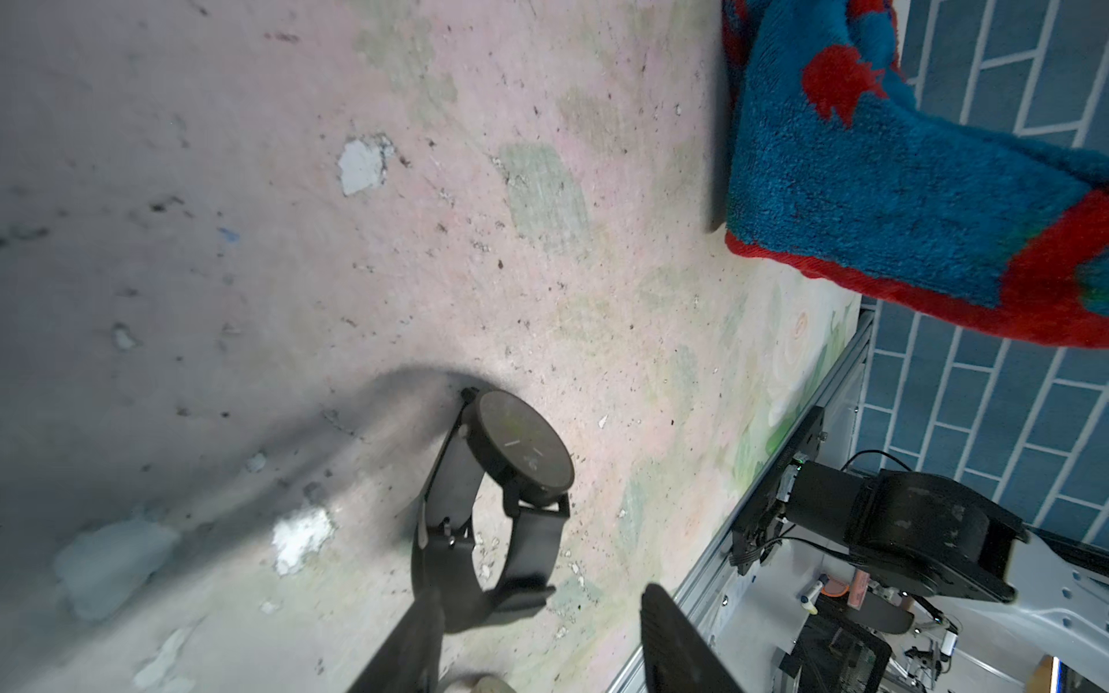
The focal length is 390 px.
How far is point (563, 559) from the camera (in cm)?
19.0
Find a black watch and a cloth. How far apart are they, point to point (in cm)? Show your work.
Black watch: pixel (502, 441), depth ≈ 11.3 cm
Cloth: pixel (953, 220), depth ≈ 14.2 cm
Offset across the image ≈ 17.7 cm
Depth offset = 14.2 - 11.3 = 2.9 cm
Distance = √(offset across the image² + depth offset²) = √(17.7² + 2.9²) = 17.9 cm
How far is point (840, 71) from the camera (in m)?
0.146
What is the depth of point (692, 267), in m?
0.208
